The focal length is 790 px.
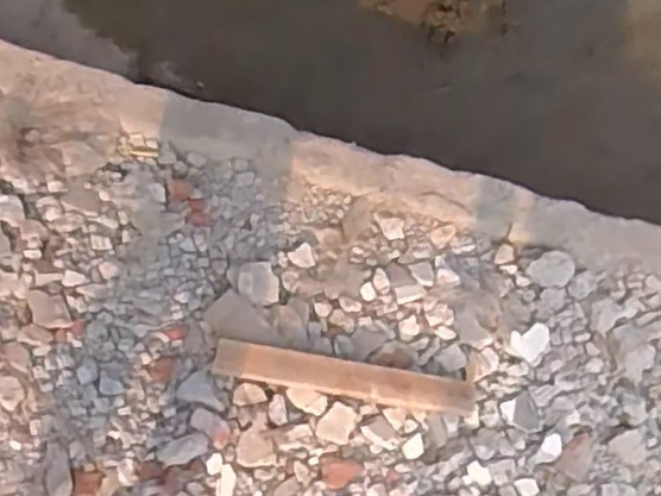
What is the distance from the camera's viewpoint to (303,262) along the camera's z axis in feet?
4.644

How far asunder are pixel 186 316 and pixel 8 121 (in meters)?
0.467

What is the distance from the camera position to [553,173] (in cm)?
204.4

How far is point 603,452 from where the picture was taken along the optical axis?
1.353m

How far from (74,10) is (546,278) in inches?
50.26

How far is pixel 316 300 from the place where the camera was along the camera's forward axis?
4.539 ft

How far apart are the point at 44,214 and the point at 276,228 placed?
401mm

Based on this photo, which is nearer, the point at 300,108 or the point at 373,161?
the point at 373,161

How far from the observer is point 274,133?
1.467m

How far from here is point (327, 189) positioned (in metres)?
1.479

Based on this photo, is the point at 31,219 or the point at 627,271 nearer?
the point at 31,219

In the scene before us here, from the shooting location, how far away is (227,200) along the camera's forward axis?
1.464 meters

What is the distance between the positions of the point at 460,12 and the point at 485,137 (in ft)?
1.141

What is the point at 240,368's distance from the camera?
1294 mm

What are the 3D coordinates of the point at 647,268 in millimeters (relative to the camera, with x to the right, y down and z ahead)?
(592, 39, 1488)

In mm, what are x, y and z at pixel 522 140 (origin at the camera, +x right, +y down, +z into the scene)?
(491, -272, 2051)

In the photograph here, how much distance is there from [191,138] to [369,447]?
640mm

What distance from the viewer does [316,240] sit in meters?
1.448

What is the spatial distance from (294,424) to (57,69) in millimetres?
751

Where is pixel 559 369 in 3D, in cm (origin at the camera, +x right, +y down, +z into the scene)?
(40.5, 21.6, 140.0)

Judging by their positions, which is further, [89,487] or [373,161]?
[373,161]

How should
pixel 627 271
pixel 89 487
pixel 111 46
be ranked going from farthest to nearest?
pixel 111 46 > pixel 627 271 > pixel 89 487

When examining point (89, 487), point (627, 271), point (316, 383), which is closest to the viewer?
point (89, 487)
